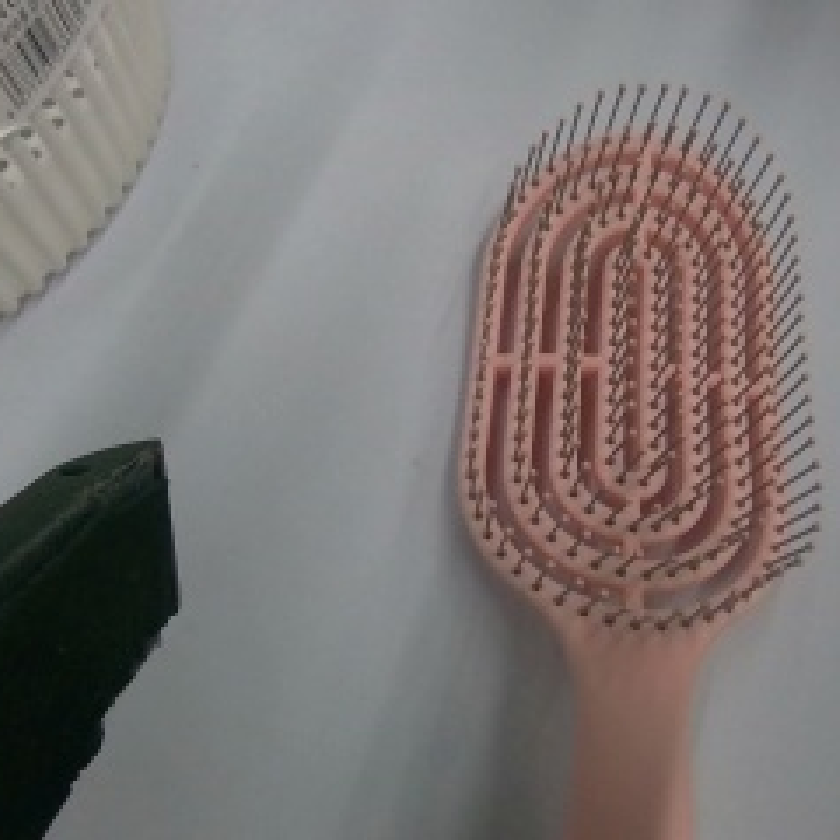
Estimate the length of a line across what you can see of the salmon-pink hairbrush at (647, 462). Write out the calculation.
True span ≈ 8.3 cm
Edge pixels: (460, 462), (813, 462)
Span in pixels = 813 - 460 = 353 px
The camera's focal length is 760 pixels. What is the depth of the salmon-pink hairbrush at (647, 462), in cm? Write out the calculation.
Depth = focal length × true span / span in pixels = 760 × 8.3 / 353 = 17.9 cm
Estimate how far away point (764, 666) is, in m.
0.159
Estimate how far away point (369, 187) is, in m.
0.207
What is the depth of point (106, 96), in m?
0.176
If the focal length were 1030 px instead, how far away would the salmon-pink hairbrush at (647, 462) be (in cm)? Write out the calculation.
Depth = focal length × true span / span in pixels = 1030 × 8.3 / 353 = 24.2 cm
